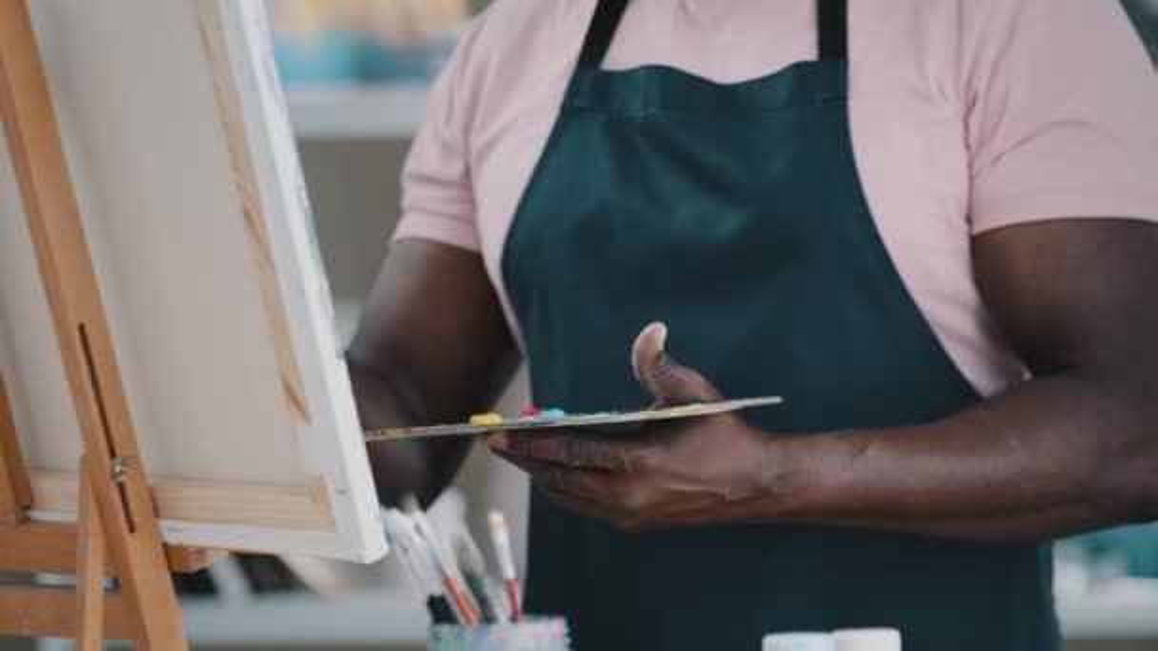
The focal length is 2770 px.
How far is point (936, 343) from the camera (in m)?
2.093
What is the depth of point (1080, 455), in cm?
198.1
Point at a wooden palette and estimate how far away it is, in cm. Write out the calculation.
Location: (574, 419)
Endpoints: (364, 434), (779, 400)
Size in pixels = √((779 − 364)² + (434 − 400)²) = 416 px
Physical size ≈ 27.0 cm
Depth = focal length × physical size / size in pixels = 2770 × 27.0 / 416 = 179.8 cm
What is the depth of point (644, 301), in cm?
217.2
